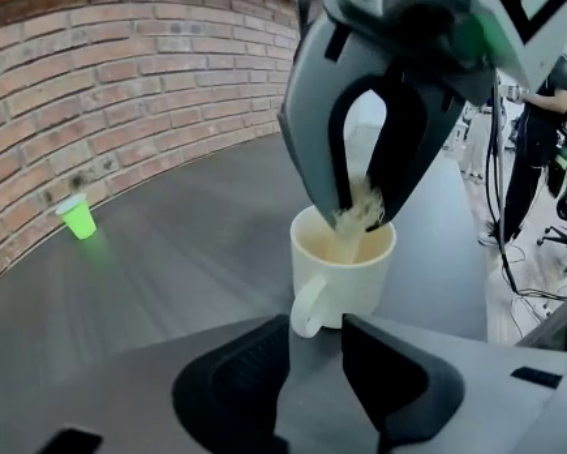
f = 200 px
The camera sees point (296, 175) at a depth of 0.497m.
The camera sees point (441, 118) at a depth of 0.089m.
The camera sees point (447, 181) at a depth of 0.400m.
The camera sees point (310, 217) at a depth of 0.177m.
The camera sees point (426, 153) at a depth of 0.103m.
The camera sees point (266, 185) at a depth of 0.462m.
